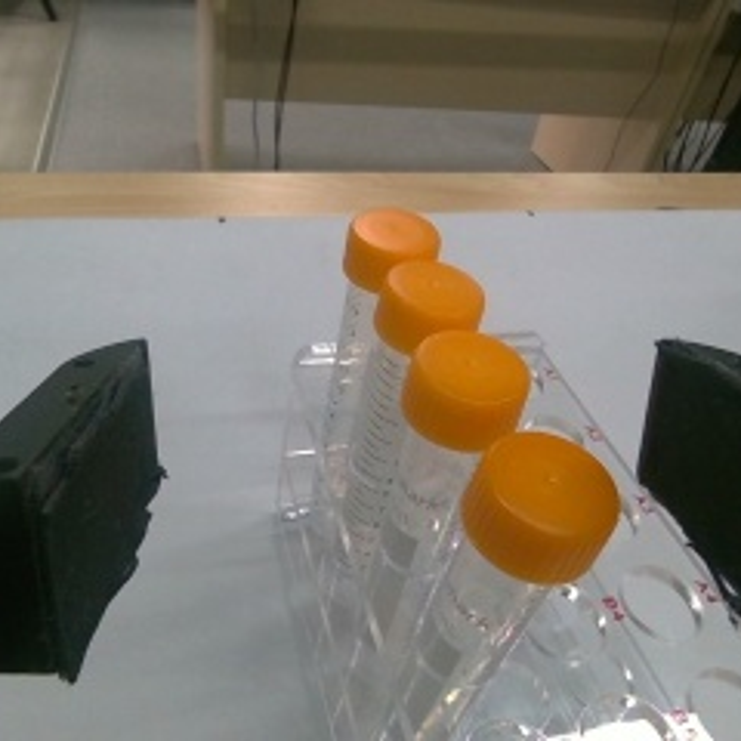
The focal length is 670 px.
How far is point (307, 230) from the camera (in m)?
0.385
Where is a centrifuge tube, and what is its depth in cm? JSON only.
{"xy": [433, 297], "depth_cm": 12.9}
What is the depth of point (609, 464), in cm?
17.4
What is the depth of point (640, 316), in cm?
35.9
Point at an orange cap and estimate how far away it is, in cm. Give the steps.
Pixel: (541, 504)
Edges: (508, 573), (573, 443)
Apparent size = √((573 - 508)² + (573 - 443)²) = 145 px
True size ≈ 2.2 cm
Distance from the camera = focal length × true size / apparent size = 670 × 2.2 / 145 = 10.2 cm
